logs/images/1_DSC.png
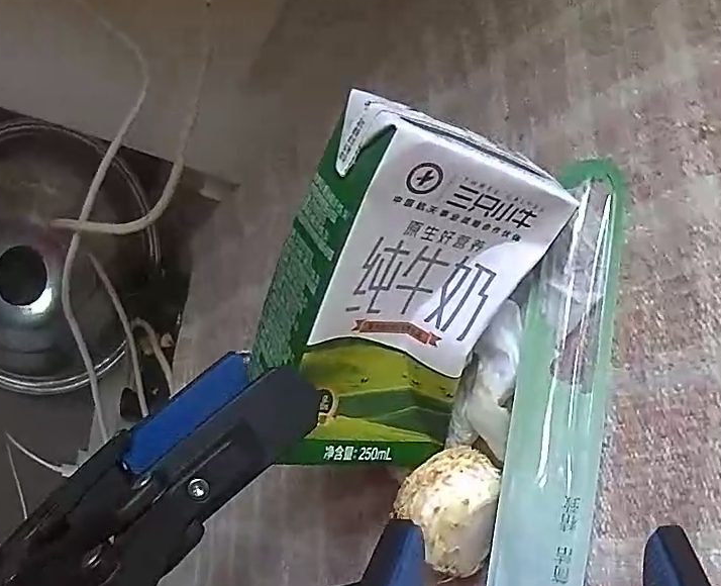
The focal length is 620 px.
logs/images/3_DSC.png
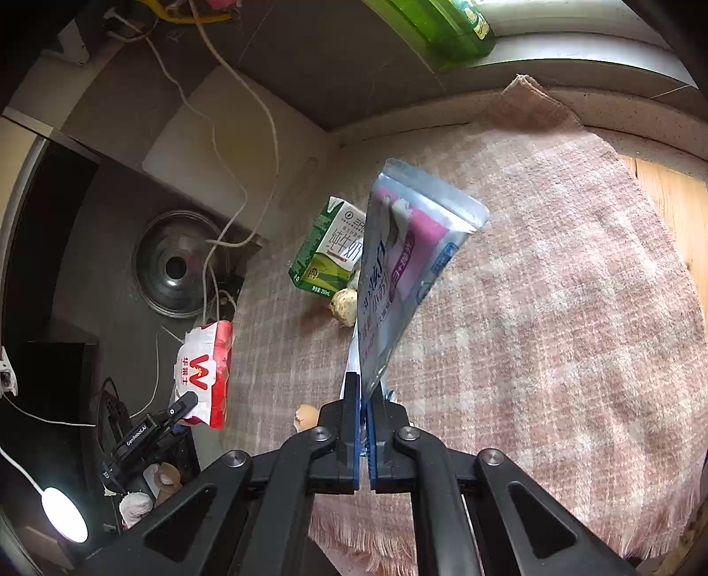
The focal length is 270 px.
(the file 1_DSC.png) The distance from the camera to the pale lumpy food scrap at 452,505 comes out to 168 mm.
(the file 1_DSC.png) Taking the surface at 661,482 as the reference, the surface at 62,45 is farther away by 230 mm.
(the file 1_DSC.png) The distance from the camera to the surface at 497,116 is 241 mm.
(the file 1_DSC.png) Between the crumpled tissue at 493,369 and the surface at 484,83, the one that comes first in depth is the crumpled tissue at 493,369.
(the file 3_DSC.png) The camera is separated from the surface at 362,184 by 404 mm.
